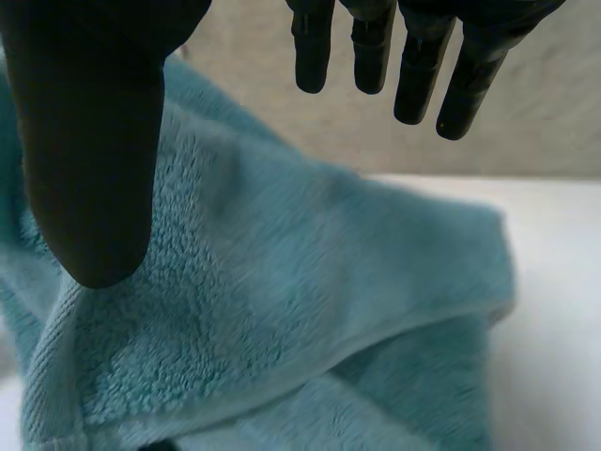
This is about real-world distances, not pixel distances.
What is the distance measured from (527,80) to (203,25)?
2.070 ft

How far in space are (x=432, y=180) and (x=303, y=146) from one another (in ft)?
0.880

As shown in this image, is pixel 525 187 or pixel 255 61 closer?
pixel 525 187

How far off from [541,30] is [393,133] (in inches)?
9.36

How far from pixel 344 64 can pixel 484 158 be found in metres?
0.277

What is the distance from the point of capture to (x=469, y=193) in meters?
0.529

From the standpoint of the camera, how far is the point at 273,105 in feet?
2.477

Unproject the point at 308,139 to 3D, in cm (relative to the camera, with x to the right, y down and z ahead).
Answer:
(2.2, -16.4, 73.5)

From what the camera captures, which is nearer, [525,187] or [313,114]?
[525,187]

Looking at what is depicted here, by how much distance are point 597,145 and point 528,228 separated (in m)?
0.169

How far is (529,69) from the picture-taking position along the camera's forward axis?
1.591 feet

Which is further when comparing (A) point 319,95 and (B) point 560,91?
(A) point 319,95

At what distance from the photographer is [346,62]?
63.0cm

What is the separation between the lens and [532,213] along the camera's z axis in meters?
0.446

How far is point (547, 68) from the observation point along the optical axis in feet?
1.553

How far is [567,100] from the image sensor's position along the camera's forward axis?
1.555ft

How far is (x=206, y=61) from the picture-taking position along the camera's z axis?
819mm

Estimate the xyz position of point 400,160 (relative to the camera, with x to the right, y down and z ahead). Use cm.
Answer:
(17.8, -10.7, 63.8)

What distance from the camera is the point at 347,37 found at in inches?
24.07

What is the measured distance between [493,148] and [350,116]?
0.793 ft

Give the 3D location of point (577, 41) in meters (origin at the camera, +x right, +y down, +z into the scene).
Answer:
(0.342, -0.221, 0.448)
